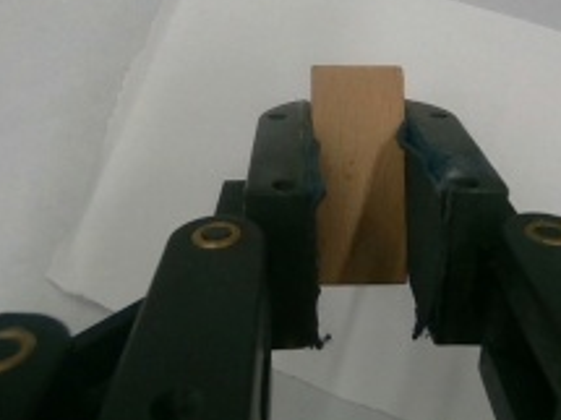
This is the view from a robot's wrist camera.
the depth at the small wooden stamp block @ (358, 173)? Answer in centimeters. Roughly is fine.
10 cm from the camera.
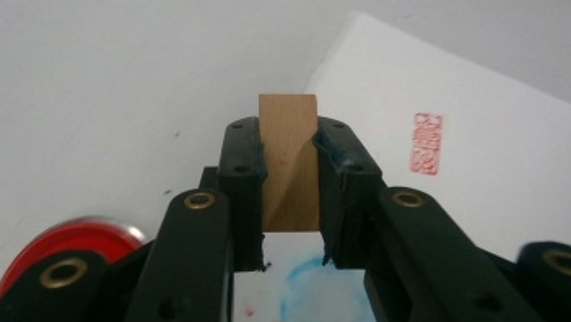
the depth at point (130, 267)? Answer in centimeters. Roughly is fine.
7 cm from the camera.
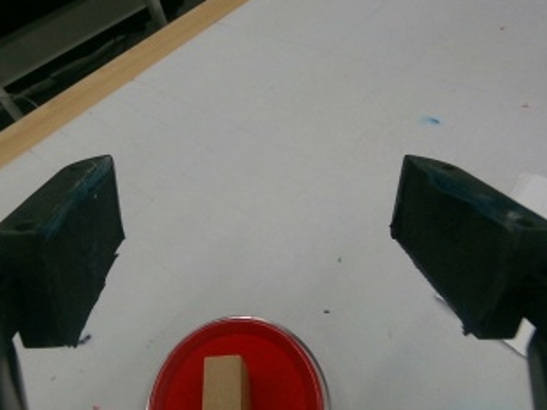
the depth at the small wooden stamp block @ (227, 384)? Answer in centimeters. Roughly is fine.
14 cm from the camera.
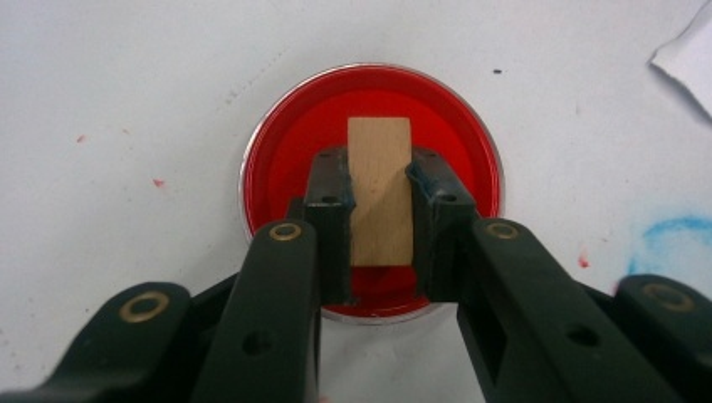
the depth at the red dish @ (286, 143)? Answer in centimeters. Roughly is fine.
11 cm from the camera.
